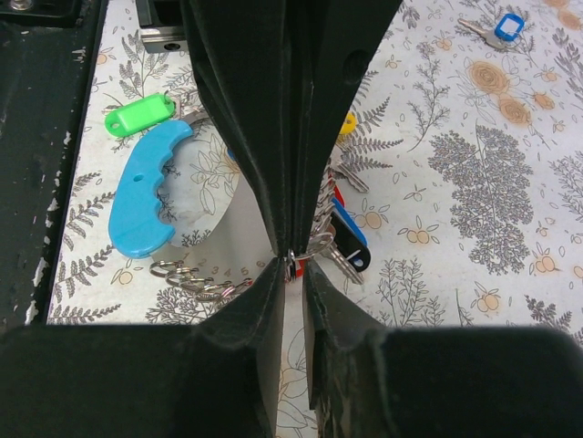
1. After turning this image 90 degrees to the left, is the blue tag near (511,25) in the top or bottom half?
top
2. If the left and right halves of the photo were swapped, would the blue tag near (511,25) end up in the left half?
yes
